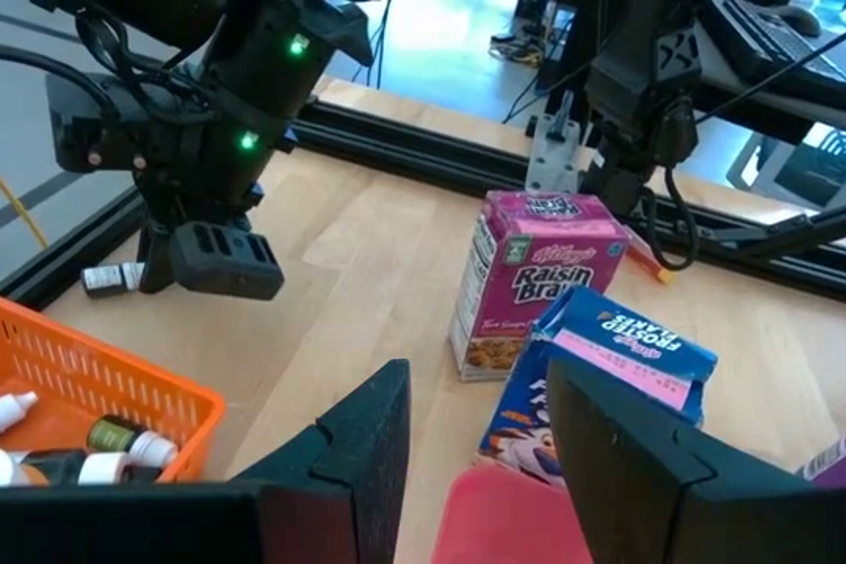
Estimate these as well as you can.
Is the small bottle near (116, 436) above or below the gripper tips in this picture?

The small bottle near (116, 436) appears below the gripper tips in the picture.

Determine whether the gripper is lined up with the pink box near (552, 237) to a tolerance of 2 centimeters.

no

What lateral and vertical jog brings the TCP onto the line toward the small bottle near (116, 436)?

16.3 centimeters to the left and 9.7 centimeters down.

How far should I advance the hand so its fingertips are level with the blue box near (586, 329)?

Roughly 10.1 centimeters ahead of the tips.

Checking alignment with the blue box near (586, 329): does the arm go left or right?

Right, no doubt.

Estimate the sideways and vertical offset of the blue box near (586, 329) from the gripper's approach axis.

You'd move 5.7 centimeters to the right and 3.5 centimeters down.

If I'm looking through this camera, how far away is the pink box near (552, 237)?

Maybe 26.0 centimeters.

